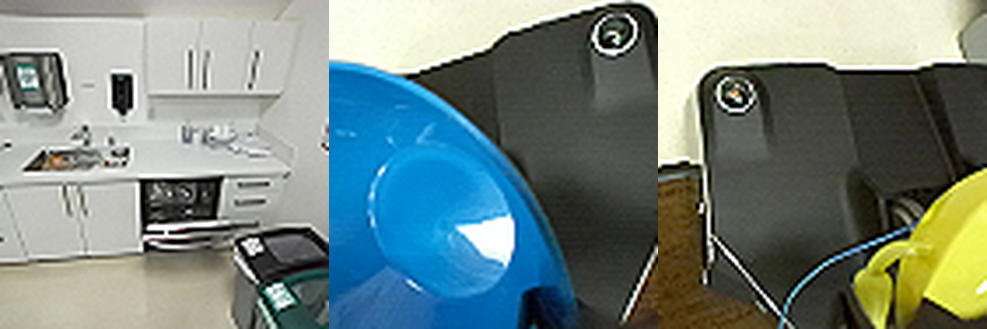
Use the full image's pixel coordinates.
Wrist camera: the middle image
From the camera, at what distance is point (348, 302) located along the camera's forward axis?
0.599 ft

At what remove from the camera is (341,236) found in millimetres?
186

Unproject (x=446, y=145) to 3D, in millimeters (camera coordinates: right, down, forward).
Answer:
(-25, -10, 166)

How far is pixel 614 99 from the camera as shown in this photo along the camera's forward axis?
15.42 inches

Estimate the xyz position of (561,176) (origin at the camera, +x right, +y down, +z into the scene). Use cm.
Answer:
(8.7, 1.6, 39.9)

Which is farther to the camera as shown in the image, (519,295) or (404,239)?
(404,239)

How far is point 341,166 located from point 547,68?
327 millimetres

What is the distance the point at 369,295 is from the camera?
18.7cm

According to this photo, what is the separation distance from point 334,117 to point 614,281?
0.32 m

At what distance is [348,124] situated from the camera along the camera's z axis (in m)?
0.15

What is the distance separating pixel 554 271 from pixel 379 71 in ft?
0.30

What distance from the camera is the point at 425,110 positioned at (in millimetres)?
133

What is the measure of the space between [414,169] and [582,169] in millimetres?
259

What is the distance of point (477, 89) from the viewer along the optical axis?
0.49 meters

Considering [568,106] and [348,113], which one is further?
[568,106]

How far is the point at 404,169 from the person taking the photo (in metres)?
0.18

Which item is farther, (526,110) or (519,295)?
(526,110)
